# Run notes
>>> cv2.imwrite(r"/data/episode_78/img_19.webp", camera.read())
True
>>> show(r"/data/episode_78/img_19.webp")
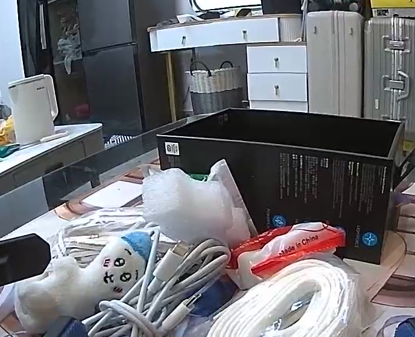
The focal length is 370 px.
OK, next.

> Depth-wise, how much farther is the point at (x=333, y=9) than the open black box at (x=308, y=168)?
Depth difference is 60.8 inches.
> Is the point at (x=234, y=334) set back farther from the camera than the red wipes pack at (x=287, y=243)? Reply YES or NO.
NO.
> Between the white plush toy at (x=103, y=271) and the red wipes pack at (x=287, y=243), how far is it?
About 4.0 inches, straight-line.
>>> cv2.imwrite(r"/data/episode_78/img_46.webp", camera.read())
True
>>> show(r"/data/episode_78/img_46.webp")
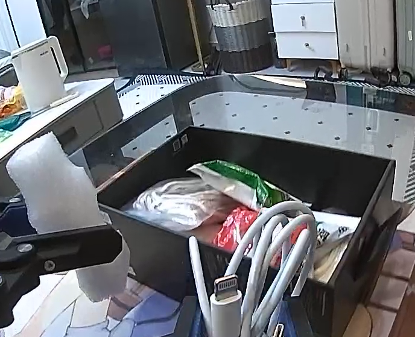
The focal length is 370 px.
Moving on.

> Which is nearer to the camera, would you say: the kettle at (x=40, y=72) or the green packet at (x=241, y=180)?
the green packet
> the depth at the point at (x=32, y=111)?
Somewhere near 45.0 inches.
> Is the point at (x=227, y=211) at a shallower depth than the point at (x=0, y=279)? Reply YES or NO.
NO.
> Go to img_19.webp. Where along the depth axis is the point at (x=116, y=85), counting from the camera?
Roughly 96.6 inches.
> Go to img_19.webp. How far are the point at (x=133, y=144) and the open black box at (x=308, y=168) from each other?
17.1 inches
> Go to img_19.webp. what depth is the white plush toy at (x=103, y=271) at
7.6 inches, roughly.
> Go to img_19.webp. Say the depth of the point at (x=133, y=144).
Maybe 24.4 inches.
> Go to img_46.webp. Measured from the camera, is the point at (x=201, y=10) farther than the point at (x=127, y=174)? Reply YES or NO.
YES.
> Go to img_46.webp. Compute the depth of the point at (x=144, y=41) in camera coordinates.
Looks like 92.2 inches.
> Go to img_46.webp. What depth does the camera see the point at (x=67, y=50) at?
It's roughly 114.5 inches from the lens.
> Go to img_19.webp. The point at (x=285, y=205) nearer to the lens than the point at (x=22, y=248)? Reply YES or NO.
NO.
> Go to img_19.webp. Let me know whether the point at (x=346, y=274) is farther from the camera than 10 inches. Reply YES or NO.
NO.
